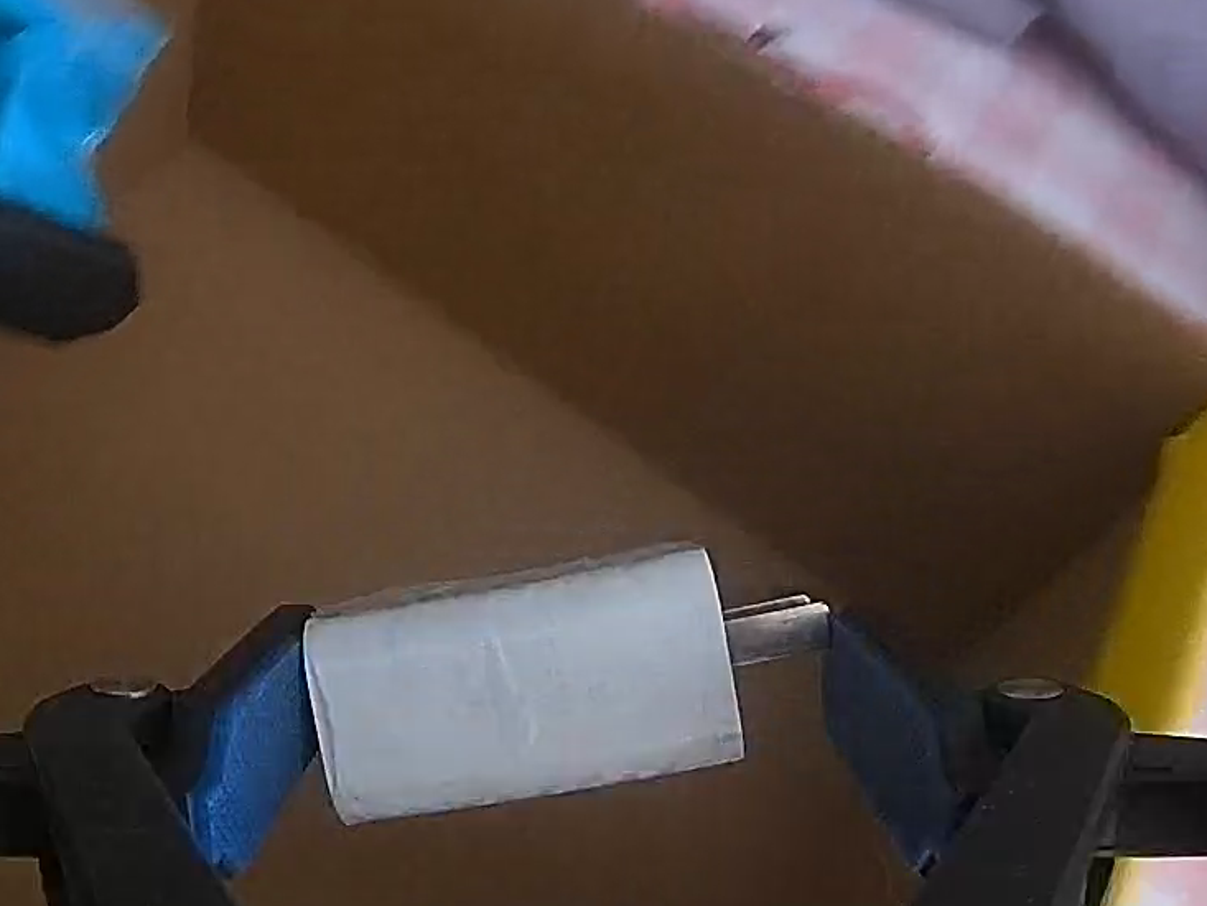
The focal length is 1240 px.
length the white charger block at 590,672 please
Round it.
4 cm.
Would a ruler show the white charger block at 590,672 as wider than 6 cm?
Nope.
Looking at this photo, what's the depth of the white charger block at 590,672? Round it.
13 cm.
